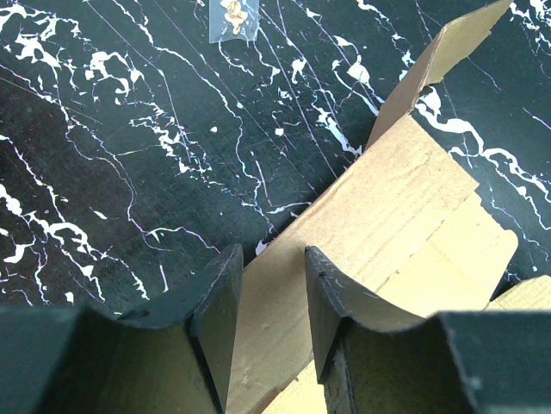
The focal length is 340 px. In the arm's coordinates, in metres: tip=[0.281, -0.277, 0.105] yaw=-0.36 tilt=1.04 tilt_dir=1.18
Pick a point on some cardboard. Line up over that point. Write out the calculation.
Cardboard: pixel (400, 222)
Going straight down, the gripper lands at: (271, 254)
Error right in the picture ≈ 0.059 m
Error up in the picture ≈ 0.016 m
Picture right, in the arm's axes = (cos(yaw), sin(yaw)) = (cos(-0.36), sin(-0.36)) = (0.936, -0.352)
Picture up, in the arm's axes = (-sin(yaw), cos(yaw)) = (0.352, 0.936)
Move = error right · picture right + error up · picture up = 0.059 · (0.936, -0.352) + 0.016 · (0.352, 0.936) = (0.061, -0.006) m
New position = tip + move = (0.281, -0.277) + (0.061, -0.006) = (0.342, -0.283) m
Length of the move = √(0.061² + (-0.006)²) = 0.061 m
Already lined up (within 0.02 m)? 0.061 ≥ 0.02, so no
